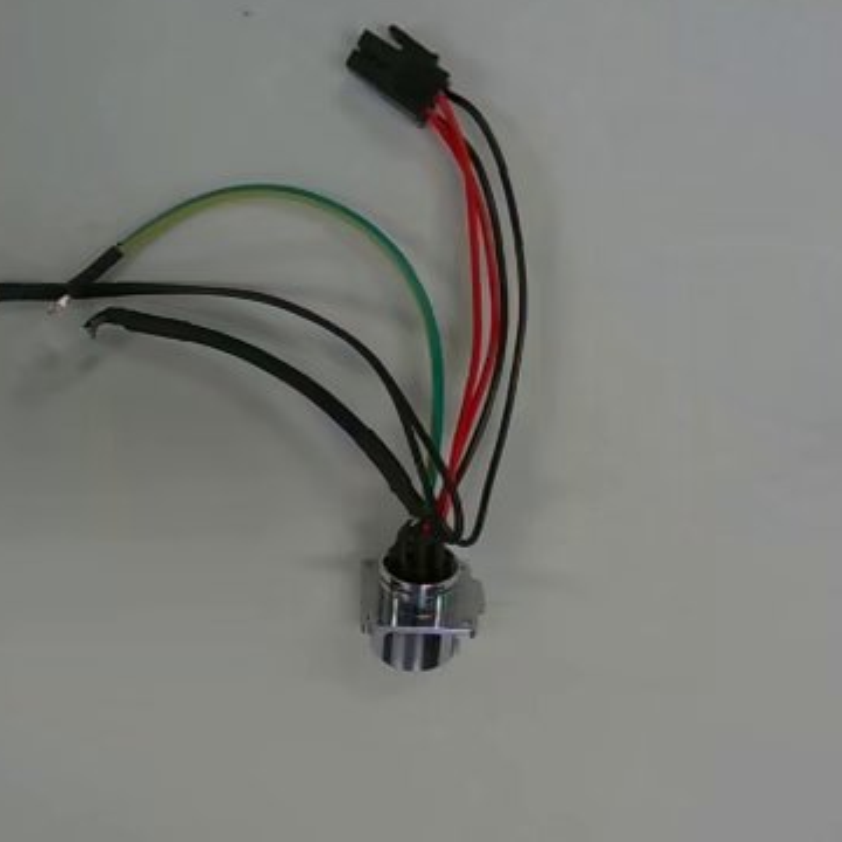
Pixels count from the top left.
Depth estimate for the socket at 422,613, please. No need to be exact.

~25cm

